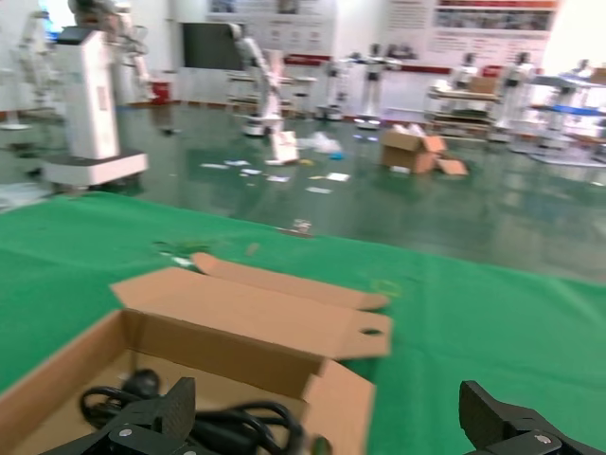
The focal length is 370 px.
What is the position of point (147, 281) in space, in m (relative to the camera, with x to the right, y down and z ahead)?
(-0.200, 0.065, 0.469)

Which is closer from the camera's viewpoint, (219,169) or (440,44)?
(219,169)

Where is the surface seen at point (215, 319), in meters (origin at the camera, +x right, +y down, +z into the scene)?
(-0.095, 0.096, 0.394)

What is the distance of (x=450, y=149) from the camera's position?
497.0cm

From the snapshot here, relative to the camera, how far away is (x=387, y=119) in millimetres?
5753

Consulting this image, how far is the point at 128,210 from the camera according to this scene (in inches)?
30.43

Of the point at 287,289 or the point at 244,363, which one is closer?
the point at 244,363

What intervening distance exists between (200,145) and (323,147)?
4.802ft

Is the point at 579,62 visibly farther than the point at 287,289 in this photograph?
Yes

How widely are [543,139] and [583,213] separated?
224.4 cm

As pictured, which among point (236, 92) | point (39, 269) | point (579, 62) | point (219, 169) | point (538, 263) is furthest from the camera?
point (236, 92)

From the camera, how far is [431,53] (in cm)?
528.7

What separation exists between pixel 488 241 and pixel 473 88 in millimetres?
3550

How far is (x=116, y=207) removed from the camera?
78.4 centimetres

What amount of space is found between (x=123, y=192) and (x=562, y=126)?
5.23 metres

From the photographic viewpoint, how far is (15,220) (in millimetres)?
681

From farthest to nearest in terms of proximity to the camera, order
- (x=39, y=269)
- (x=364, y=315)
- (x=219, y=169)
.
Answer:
(x=219, y=169), (x=39, y=269), (x=364, y=315)

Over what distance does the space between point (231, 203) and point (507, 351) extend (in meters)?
2.49

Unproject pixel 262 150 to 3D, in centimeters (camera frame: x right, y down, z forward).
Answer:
(-49.5, -93.3, 435.4)

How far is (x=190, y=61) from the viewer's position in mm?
5645

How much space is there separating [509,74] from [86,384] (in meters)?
5.91

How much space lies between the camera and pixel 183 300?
430mm

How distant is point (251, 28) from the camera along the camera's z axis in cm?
595.6
